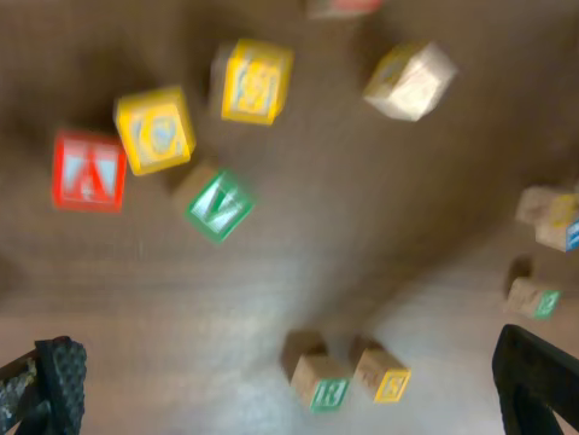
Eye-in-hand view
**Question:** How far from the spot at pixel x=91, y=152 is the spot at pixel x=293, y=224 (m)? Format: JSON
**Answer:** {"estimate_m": 0.139}

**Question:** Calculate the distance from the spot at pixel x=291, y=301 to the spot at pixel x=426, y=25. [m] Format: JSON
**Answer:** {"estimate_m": 0.216}

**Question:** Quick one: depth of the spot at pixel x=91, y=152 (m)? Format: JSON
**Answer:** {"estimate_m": 0.175}

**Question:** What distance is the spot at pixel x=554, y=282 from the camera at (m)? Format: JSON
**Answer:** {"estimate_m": 0.454}

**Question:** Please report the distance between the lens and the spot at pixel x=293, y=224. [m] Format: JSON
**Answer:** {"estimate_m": 0.273}

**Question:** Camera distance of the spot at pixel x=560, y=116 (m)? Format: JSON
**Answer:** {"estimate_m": 0.364}

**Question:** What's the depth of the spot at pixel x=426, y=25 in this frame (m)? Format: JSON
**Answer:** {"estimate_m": 0.270}

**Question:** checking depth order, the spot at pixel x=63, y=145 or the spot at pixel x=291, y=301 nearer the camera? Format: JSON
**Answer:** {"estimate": "spot at pixel x=63, y=145"}

